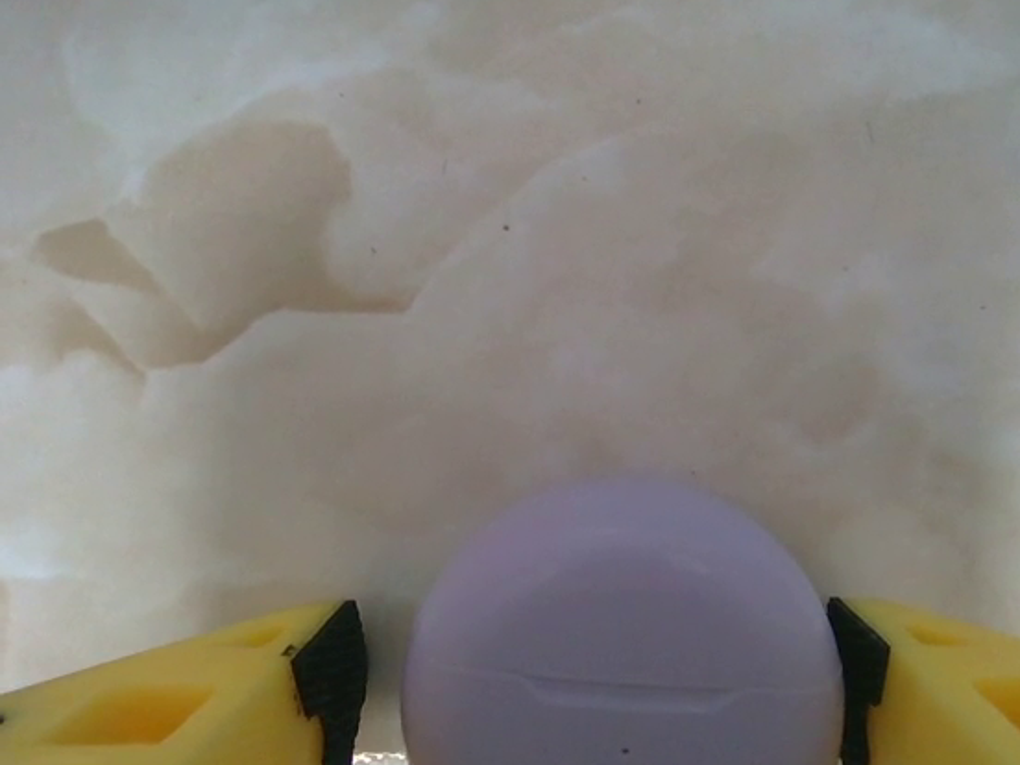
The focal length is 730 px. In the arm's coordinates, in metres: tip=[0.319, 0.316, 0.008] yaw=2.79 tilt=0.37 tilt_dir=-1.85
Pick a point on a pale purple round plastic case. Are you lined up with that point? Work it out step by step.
Pale purple round plastic case: at (621, 640)
Where the gripper would land: (596, 635)
Offset right in the picture ~ 0.003 m
Offset up in the picture ~ 0.007 m
Picture right, in the arm's axes = (cos(yaw), sin(yaw)) = (cos(2.79), sin(2.79)) = (-0.939, 0.344)
Picture up, in the arm's axes = (-sin(yaw), cos(yaw)) = (-0.344, -0.939)
Move = offset right * picture right + offset up * picture up = 0.003 * (-0.939, 0.344) + 0.007 * (-0.344, -0.939) = (-0.005, -0.006) m
Target = tip + move = (0.319, 0.316) + (-0.005, -0.006) = (0.314, 0.310) m
Length of the move = sqrt((-0.005)**2 + (-0.006)**2) = 0.008 m
Lined up (within 0.02 m)? 0.008 < 0.02, so yes
